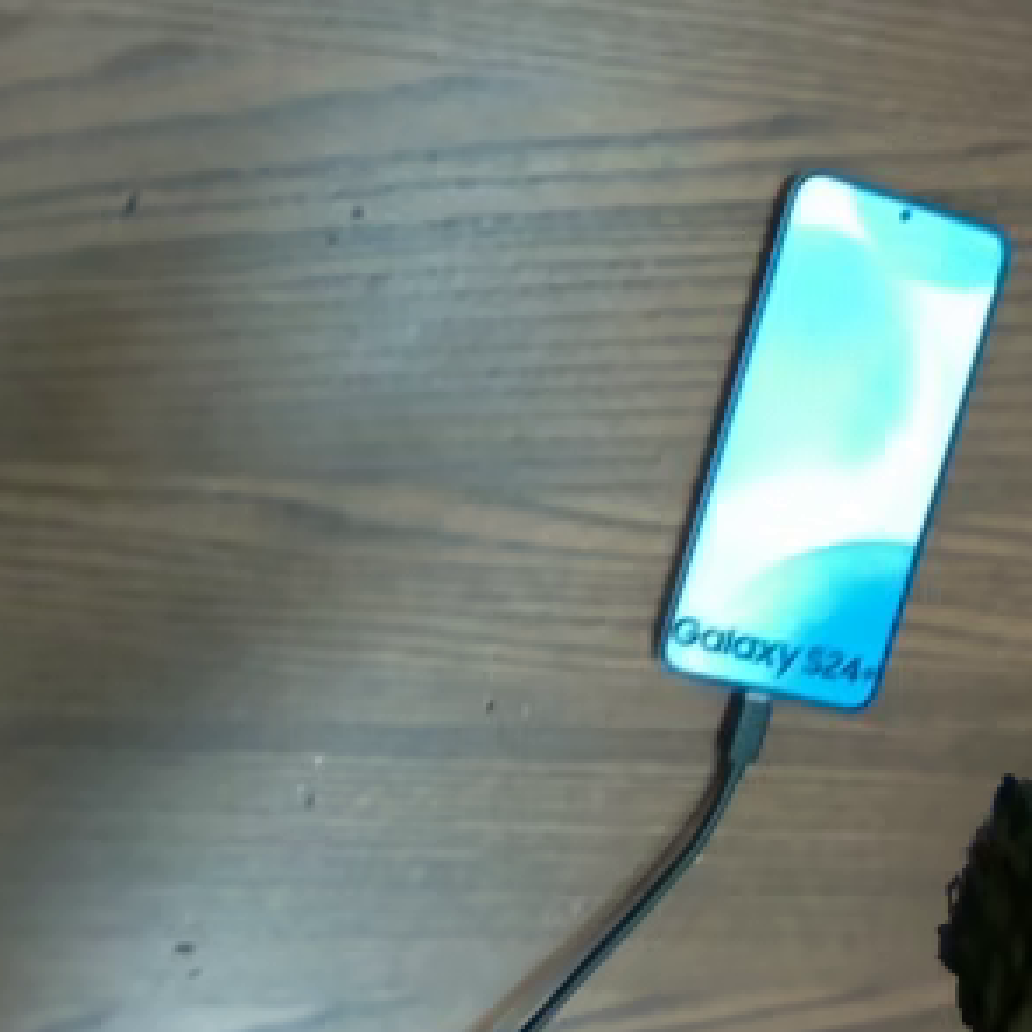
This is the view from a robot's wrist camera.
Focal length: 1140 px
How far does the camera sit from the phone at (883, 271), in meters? 0.344 m
